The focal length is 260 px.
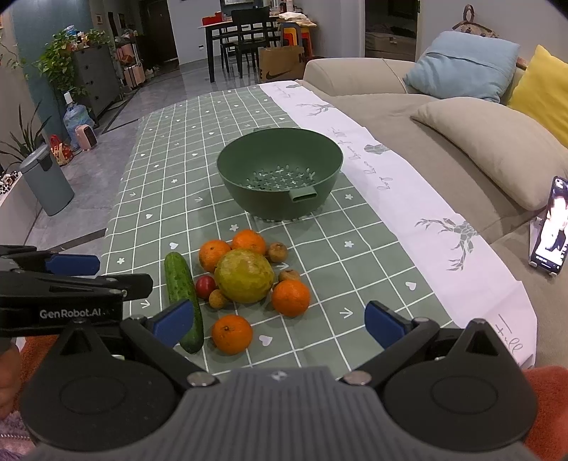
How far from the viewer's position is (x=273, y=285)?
1.090 feet

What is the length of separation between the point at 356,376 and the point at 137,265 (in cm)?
39.7

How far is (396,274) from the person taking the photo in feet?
1.076

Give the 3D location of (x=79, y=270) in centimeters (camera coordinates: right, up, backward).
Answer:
(-17.4, -2.7, -18.1)

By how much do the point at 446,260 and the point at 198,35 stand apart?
5057mm

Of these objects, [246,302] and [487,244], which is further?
[487,244]

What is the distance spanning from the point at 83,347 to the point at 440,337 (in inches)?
4.85

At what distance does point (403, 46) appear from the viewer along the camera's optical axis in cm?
252.9

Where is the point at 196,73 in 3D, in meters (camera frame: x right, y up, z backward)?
(-1.246, 2.456, -3.252)

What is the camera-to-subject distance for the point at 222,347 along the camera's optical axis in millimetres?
261

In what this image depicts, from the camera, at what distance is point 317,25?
2.164 metres

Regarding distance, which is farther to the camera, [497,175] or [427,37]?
[427,37]

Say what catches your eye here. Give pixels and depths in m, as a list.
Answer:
- small red tomato (205, 286): 0.316 m
- big yellow-green pear (244, 276): 0.281 m
- green colander (280, 179): 0.485 m

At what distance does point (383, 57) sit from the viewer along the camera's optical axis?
2.640 metres

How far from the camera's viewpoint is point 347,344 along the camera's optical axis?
27.2 centimetres

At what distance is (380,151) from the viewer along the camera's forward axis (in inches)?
21.07

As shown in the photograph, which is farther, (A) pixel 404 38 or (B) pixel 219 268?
(A) pixel 404 38

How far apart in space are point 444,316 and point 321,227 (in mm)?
218
